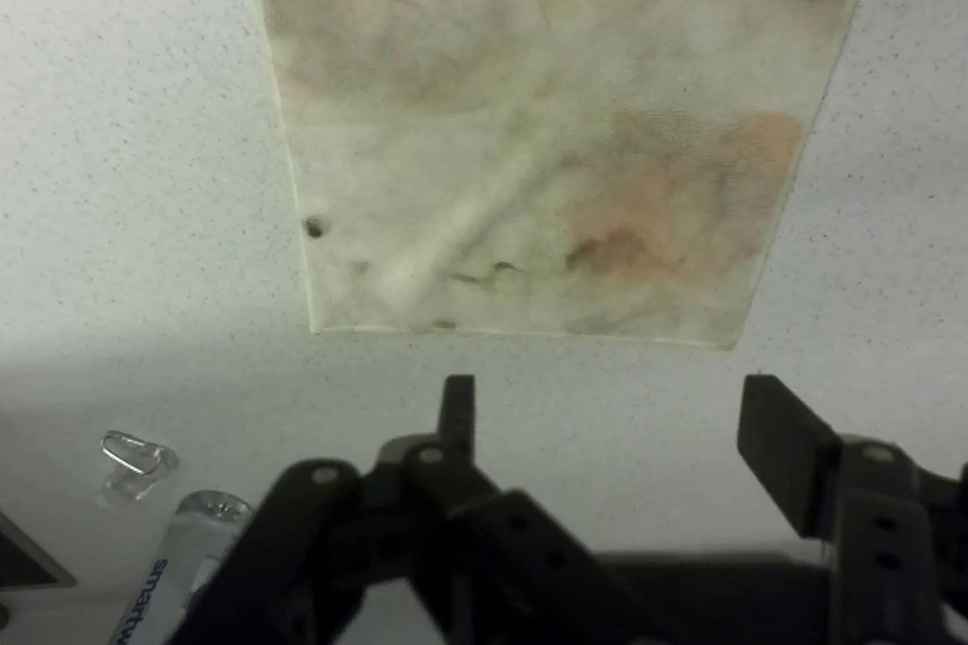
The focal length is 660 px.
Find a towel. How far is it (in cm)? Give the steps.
Pixel: (542, 170)
Endpoints: (290, 174), (794, 174)
Apparent size = 794 - 290 = 504 px
Actual size ≈ 29.0 cm
Depth = focal length · actual size / apparent size = 660 · 29.0 / 504 = 38.0 cm
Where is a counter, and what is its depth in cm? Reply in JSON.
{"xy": [113, 206], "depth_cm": 41.6}
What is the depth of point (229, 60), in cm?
35.3
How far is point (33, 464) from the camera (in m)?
0.605
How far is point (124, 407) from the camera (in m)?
0.542
